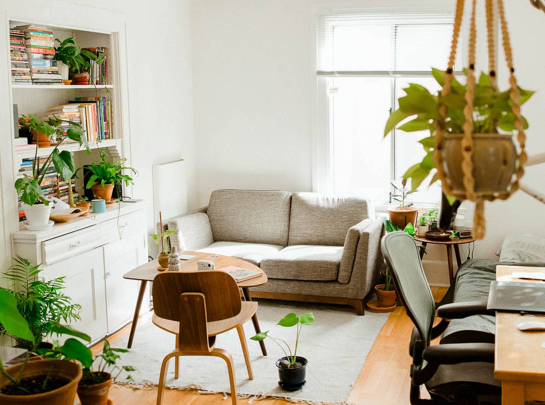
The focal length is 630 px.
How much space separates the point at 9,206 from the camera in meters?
3.66

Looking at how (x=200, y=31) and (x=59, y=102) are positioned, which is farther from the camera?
(x=200, y=31)

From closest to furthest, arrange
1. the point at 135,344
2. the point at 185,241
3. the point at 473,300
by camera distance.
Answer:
the point at 473,300 → the point at 135,344 → the point at 185,241

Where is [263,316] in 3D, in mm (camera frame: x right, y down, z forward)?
(-70, 862, 4730)

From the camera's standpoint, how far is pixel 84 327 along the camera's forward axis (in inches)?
160

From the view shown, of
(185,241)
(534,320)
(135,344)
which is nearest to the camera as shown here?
(534,320)

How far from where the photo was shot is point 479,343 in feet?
7.66

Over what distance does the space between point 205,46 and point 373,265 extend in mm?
2645

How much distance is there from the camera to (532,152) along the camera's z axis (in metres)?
5.10

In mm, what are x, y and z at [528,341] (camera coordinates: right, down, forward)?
(893, 484, 2180)

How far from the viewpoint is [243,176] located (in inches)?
235

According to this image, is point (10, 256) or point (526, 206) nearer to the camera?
point (10, 256)

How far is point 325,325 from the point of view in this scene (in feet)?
14.8

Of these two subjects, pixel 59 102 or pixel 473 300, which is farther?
pixel 59 102

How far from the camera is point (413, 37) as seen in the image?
17.5 ft

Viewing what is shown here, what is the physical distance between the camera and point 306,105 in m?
5.66

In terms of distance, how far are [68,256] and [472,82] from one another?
3.42 metres

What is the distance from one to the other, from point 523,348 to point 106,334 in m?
3.03

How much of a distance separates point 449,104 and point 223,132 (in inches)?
203

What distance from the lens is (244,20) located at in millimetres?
5762

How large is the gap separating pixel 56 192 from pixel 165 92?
1.63 meters

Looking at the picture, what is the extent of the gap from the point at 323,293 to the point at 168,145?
6.35ft

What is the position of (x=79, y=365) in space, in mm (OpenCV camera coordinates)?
(-427, 360, 1383)
